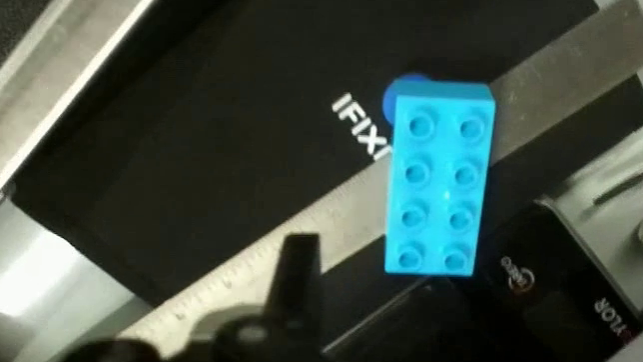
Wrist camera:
Operator: Say the depth of the flat black case at [225, 96]. Give it in cm. Return JSON.
Robot: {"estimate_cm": 23.2}
Operator: Say the depth of the metal ruler at [584, 65]. Give it in cm. Return JSON.
Robot: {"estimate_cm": 22.9}
Operator: Say the depth of the blue lego brick at [438, 186]. Give it in cm. Return JSON.
Robot: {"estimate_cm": 23.1}
Operator: Say the depth of point [563, 162]. Give it in cm. Return JSON.
Robot: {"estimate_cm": 24.3}
